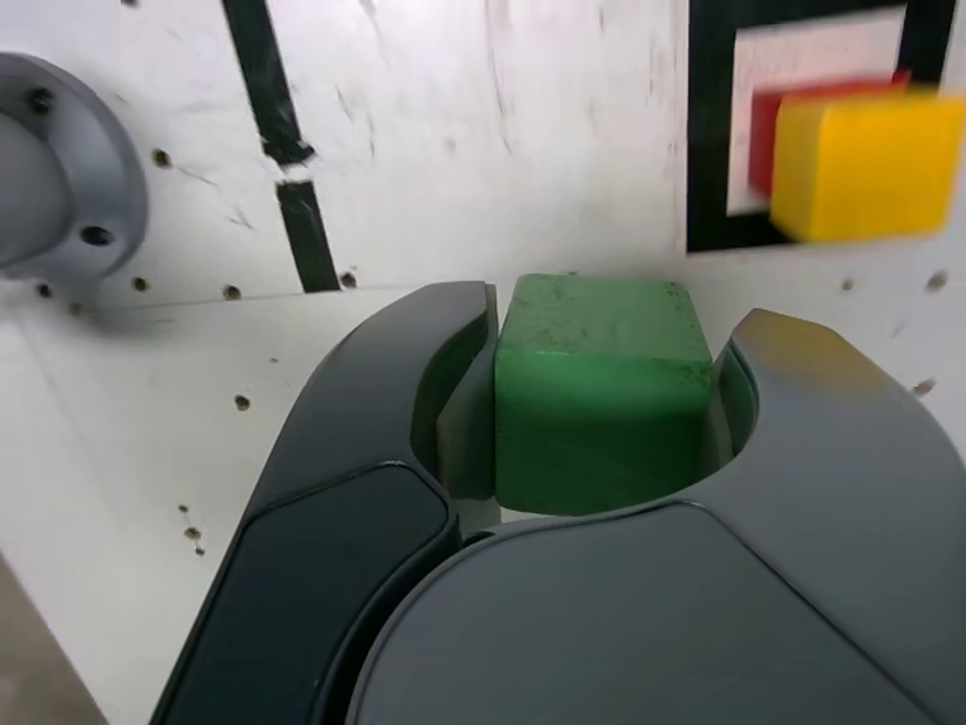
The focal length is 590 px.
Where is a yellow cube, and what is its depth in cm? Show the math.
Pixel: (864, 162)
Edges: (864, 97), (873, 236)
Apparent size = √((873 − 864)² + (236 − 97)²) = 139 px
Physical size ≈ 4.1 cm
Depth = focal length × physical size ÷ apparent size = 590 × 4.1 ÷ 139 = 17.4 cm
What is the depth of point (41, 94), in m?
0.25
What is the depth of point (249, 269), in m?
0.30
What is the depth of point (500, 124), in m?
0.26
